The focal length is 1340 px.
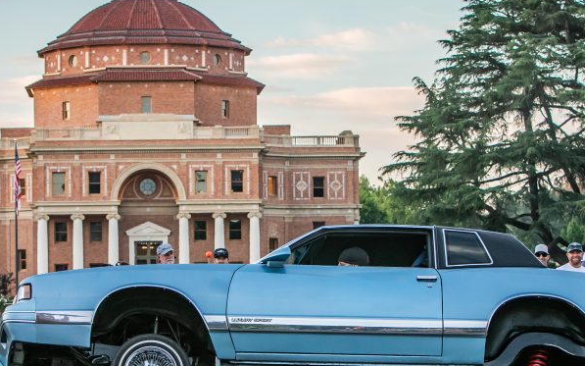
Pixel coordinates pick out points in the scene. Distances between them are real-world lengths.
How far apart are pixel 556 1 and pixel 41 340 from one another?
4917 cm

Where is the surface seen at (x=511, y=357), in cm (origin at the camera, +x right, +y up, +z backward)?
(171, -137, -1049)

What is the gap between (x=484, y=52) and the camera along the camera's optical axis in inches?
2324

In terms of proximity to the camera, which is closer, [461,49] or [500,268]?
[500,268]

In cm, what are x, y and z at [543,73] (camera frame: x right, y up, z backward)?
(1034, 452, -5559)

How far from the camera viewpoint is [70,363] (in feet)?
35.1

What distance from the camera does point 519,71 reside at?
5527 cm

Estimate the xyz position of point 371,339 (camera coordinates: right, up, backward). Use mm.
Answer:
(611, -1200, -10307)

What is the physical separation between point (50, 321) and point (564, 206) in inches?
1890

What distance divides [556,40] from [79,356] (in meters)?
47.5

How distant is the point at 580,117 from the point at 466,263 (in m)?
45.8

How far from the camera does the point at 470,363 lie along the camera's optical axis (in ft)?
34.1

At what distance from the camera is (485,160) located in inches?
2250

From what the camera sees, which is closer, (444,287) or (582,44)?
(444,287)

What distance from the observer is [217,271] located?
10.5 m

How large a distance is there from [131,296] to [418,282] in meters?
2.26

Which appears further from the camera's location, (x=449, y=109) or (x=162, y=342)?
(x=449, y=109)

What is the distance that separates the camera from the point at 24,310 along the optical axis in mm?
10646

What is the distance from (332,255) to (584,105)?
154 ft

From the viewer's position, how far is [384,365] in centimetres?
1034

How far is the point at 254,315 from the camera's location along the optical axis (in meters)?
10.4
